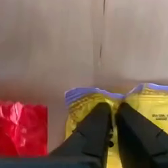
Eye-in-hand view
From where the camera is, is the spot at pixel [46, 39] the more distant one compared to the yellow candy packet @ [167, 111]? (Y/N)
N

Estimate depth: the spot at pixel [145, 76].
10 cm

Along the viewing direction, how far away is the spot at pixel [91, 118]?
9 cm

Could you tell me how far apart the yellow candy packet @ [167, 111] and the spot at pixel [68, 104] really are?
5 cm

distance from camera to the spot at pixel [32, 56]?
8 cm

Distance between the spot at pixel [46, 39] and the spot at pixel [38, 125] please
3 cm

